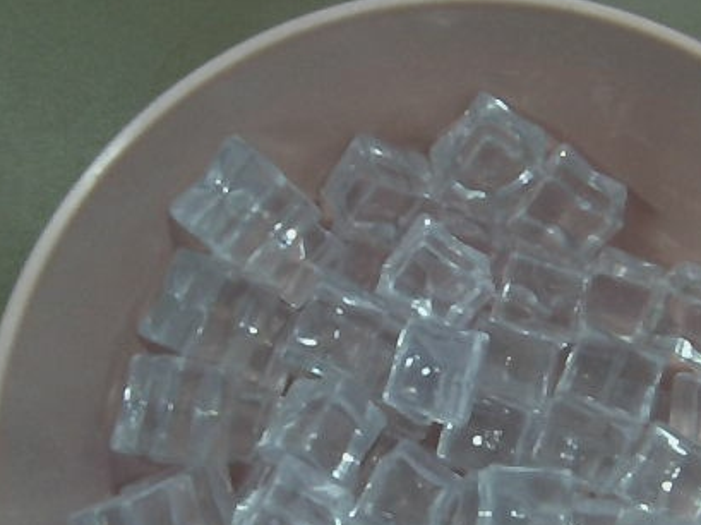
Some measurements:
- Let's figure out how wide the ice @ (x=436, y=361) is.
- approximately 2.2 centimetres
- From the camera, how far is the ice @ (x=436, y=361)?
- approximately 20.5 centimetres
